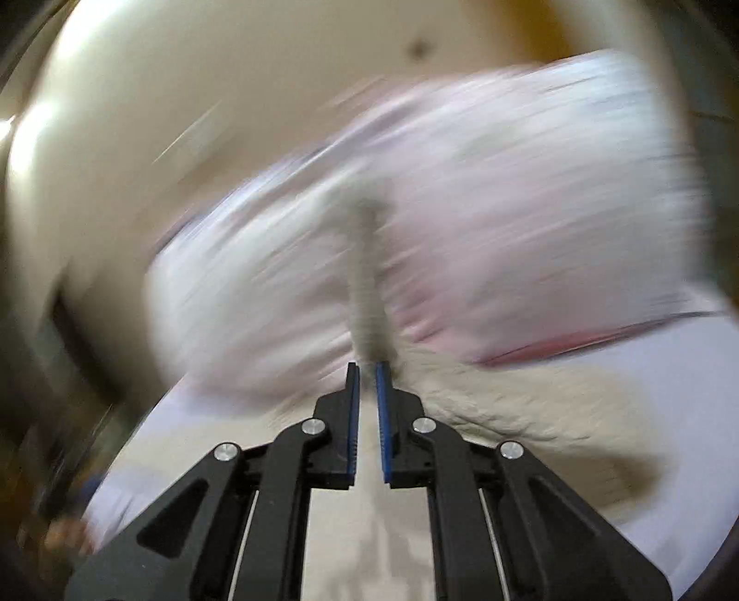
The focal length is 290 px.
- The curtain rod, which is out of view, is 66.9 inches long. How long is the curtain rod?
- The curtain rod is 66.9 inches long.
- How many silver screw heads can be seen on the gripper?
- There are four silver screw heads on the gripper.
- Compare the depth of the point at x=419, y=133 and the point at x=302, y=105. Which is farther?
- The point at x=302, y=105
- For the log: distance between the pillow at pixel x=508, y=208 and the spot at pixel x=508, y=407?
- 17.0 cm
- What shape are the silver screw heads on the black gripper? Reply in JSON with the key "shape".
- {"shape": "round"}
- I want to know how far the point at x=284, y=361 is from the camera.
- 33.3 cm
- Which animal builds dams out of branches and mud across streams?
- Beavers build dams out of branches and mud across streams.
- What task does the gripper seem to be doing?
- It seems to be handling a piece of pale cloth in front of some pillows.
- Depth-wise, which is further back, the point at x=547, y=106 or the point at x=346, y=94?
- The point at x=346, y=94
